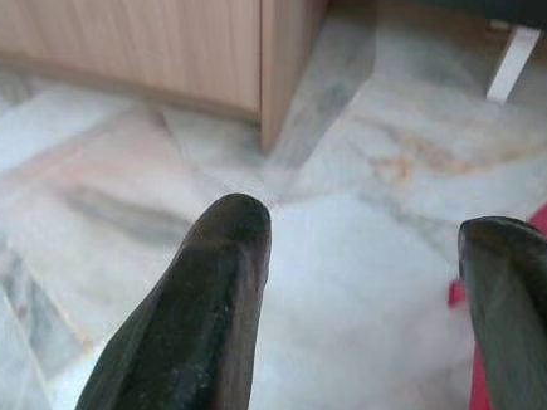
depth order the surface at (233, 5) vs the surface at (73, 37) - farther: surface at (73, 37)
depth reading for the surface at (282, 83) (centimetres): 78.6
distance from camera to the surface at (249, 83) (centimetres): 73.2
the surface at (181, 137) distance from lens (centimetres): 86.6
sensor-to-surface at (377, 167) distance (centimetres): 83.8
